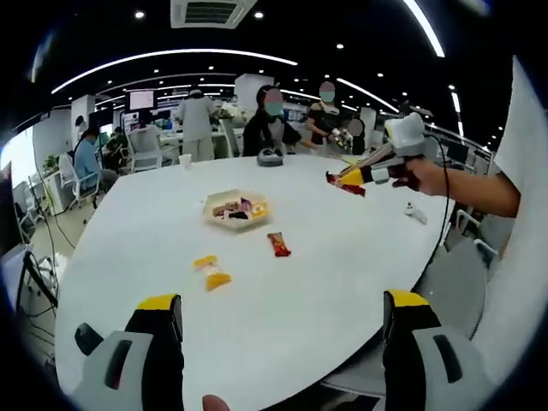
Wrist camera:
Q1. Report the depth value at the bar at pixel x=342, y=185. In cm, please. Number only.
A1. 33.7

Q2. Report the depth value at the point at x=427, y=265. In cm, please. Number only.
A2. 37.1

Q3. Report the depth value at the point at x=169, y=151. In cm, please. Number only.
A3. 190.2

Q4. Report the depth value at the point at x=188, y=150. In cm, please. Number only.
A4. 216.9

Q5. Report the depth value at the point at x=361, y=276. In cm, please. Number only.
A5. 35.4

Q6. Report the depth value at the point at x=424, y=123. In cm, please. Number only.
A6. 21.7

